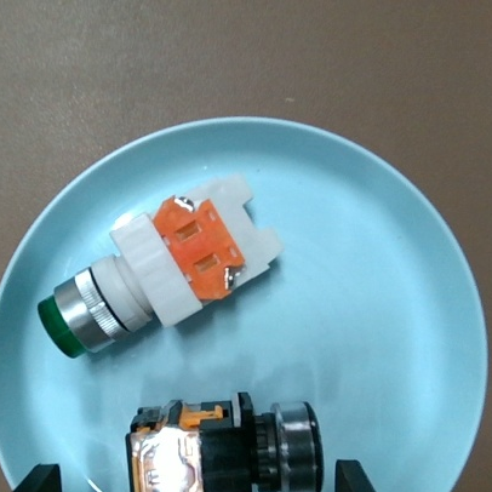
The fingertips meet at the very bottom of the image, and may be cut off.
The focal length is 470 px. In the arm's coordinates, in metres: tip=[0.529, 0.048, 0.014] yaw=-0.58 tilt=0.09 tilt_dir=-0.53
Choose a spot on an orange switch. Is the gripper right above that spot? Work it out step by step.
Orange switch: at (221, 461)
Where the gripper would land: (201, 473)
Gap right in the image ≈ 0.006 m
Gap up in the image ≈ 0.007 m
Image right, in the arm's axes = (cos(yaw), sin(yaw)) = (cos(-0.58), sin(-0.58)) = (0.836, -0.548)
Image up, in the arm's axes = (-sin(yaw), cos(yaw)) = (0.548, 0.836)
Move = gap right * image right + gap up * image up = 0.006 * (0.836, -0.548) + 0.007 * (0.548, 0.836) = (0.009, 0.003) m
New position = tip + move = (0.529, 0.048) + (0.009, 0.003) = (0.538, 0.051) m
Length of the move = sqrt(0.009^2 + 0.003^2) = 0.009 m
Lined up (within 0.02 m)? 0.009 < 0.02, so yes
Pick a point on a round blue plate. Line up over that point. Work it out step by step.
Round blue plate: at (407, 279)
Where the gripper would land: (201, 473)
Gap right in the image ≈ 0.084 m
Gap up in the image ≈ 0.066 m
Image right, in the arm's axes = (cos(yaw), sin(yaw)) = (cos(-0.58), sin(-0.58)) = (0.836, -0.548)
Image up, in the arm's axes = (-sin(yaw), cos(yaw)) = (0.548, 0.836)
Move = gap right * image right + gap up * image up = 0.084 * (0.836, -0.548) + 0.066 * (0.548, 0.836) = (0.106, 0.009) m
New position = tip + move = (0.529, 0.048) + (0.106, 0.009) = (0.635, 0.057) m
Length of the move = sqrt(0.106^2 + 0.009^2) = 0.106 m
Lined up before the move (within 0.02 m)? 0.106 >= 0.02, so no
